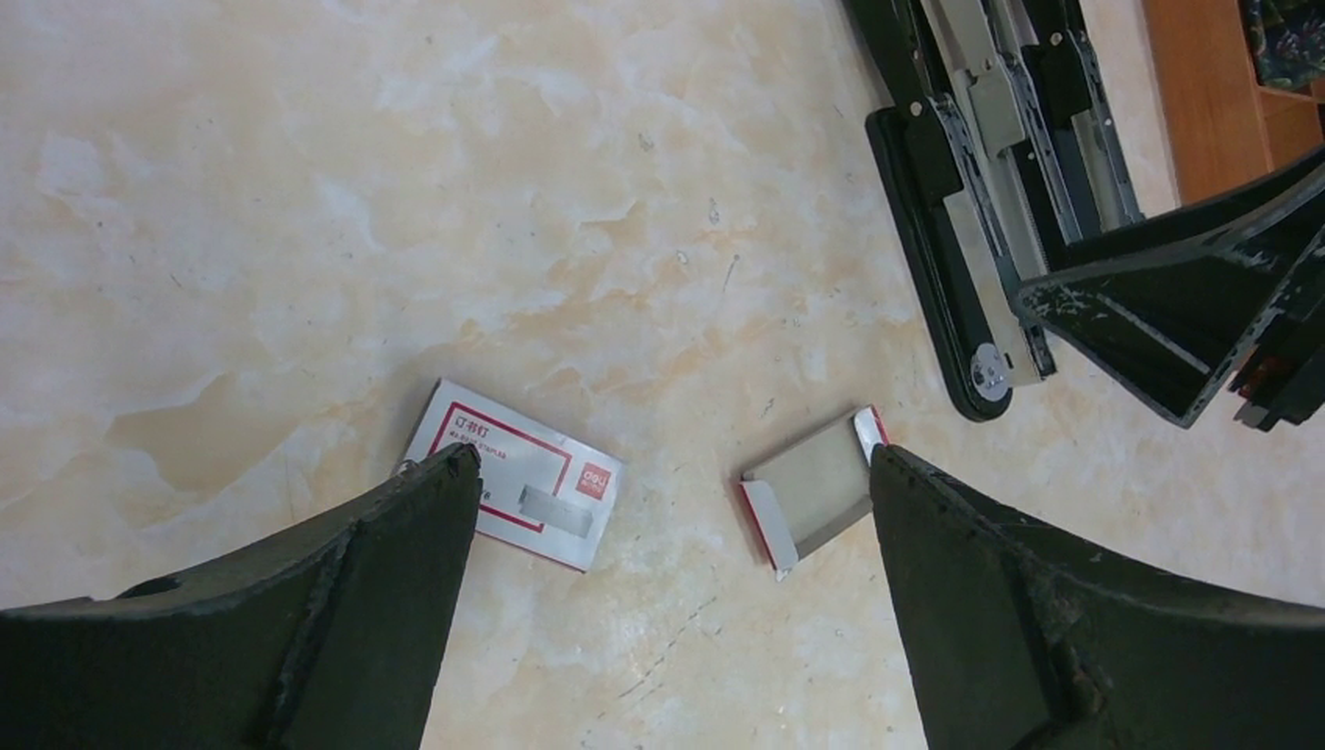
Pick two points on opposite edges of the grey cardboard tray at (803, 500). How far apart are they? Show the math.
True size ≈ 4.3 cm
Edge pixels: (797, 441), (846, 528)
Apparent size = sqrt((846 - 797)^2 + (528 - 441)^2) = 100 px
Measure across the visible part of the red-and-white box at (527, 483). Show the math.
True size ≈ 6.8 cm
Edge pixels: (415, 432), (609, 522)
Apparent size = sqrt((609 - 415)^2 + (522 - 432)^2) = 214 px
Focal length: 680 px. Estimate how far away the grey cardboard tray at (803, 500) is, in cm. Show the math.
Depth = focal length * true size / apparent size = 680 * 4.3 / 100 = 29.2 cm
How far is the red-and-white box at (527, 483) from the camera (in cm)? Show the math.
Depth = focal length * true size / apparent size = 680 * 6.8 / 214 = 21.6 cm
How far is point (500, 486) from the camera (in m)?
0.209
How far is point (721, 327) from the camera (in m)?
0.268
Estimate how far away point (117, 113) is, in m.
0.184
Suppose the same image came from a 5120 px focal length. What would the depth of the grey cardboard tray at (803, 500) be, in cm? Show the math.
Depth = focal length * true size / apparent size = 5120 * 4.3 / 100 = 220.2 cm
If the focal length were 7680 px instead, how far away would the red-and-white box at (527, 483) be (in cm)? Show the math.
Depth = focal length * true size / apparent size = 7680 * 6.8 / 214 = 244.0 cm
